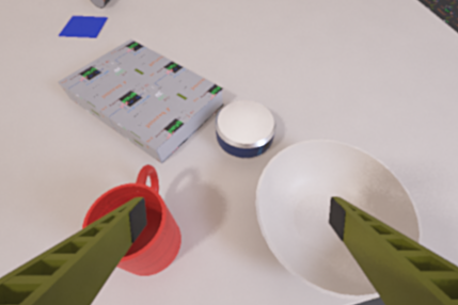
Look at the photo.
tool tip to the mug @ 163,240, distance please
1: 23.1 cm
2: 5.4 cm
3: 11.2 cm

3: 11.2 cm

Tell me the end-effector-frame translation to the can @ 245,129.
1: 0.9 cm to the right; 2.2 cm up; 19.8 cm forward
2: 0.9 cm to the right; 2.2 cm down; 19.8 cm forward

1: 0.9 cm to the right; 2.2 cm up; 19.8 cm forward

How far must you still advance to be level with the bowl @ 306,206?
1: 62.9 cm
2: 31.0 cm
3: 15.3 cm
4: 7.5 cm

3: 15.3 cm

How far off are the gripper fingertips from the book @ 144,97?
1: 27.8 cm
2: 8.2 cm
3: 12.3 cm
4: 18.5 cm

1: 27.8 cm

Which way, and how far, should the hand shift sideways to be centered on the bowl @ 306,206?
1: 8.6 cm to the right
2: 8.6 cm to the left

1: 8.6 cm to the right

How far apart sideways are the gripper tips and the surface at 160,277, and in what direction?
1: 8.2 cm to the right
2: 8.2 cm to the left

2: 8.2 cm to the left

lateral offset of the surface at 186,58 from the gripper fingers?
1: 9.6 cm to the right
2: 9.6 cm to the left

2: 9.6 cm to the left

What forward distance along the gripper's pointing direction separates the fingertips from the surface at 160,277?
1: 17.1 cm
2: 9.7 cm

2: 9.7 cm

